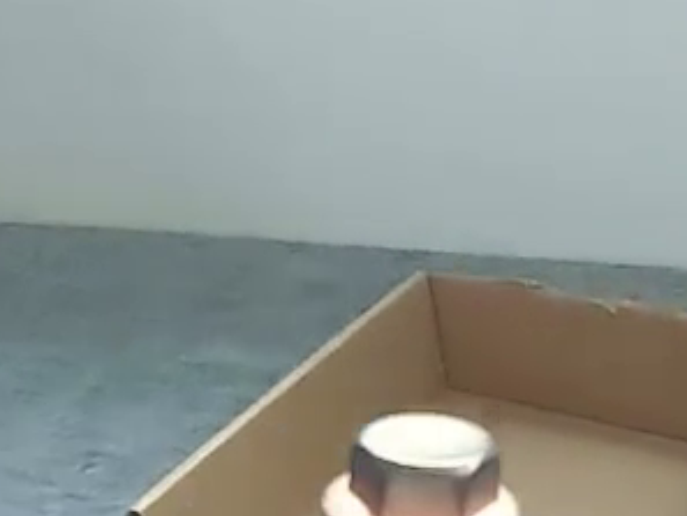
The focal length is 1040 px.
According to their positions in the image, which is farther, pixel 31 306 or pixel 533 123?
pixel 31 306

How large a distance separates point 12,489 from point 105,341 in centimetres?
11.0

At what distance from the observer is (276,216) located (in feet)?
1.822

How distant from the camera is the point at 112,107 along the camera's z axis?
0.571 meters

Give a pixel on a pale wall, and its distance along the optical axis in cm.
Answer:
(445, 21), 46.1 cm

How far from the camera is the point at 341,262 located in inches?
20.69

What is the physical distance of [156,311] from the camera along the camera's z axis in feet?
1.685

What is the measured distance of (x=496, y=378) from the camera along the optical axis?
37.6 cm

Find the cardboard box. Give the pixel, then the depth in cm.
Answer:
[241,468], 30.6 cm

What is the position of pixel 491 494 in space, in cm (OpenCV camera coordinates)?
(1.5, 2.5, 10.7)

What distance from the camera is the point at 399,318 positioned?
0.364 metres

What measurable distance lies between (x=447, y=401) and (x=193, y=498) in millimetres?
124

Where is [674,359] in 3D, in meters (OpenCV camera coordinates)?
(0.108, 0.033, 0.330)

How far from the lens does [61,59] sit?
57.2cm

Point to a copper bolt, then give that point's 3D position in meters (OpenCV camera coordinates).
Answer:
(424,484), at (0.008, 0.023, 0.102)

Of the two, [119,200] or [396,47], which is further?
[119,200]

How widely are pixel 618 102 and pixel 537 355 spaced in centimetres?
13.5

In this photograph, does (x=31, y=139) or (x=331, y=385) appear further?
(x=31, y=139)

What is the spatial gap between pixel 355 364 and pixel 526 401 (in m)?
0.070

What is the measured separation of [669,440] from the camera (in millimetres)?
342
